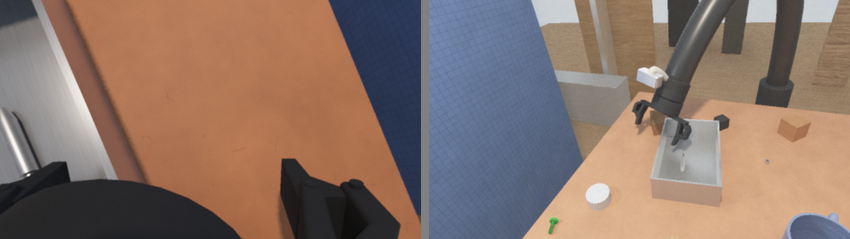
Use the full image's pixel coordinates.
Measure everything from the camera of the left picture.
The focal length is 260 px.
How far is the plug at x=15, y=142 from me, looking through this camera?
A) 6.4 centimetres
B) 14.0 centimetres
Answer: B) 14.0 centimetres
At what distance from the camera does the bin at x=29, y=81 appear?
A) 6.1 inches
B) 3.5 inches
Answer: A) 6.1 inches
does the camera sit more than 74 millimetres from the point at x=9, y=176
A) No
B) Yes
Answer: B) Yes
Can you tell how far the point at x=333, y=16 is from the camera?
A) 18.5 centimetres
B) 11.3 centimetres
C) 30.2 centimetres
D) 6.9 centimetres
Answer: A) 18.5 centimetres
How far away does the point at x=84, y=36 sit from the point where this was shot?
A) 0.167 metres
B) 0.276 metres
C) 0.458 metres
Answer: A) 0.167 metres
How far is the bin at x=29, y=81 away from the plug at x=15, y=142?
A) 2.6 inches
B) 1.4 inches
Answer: B) 1.4 inches
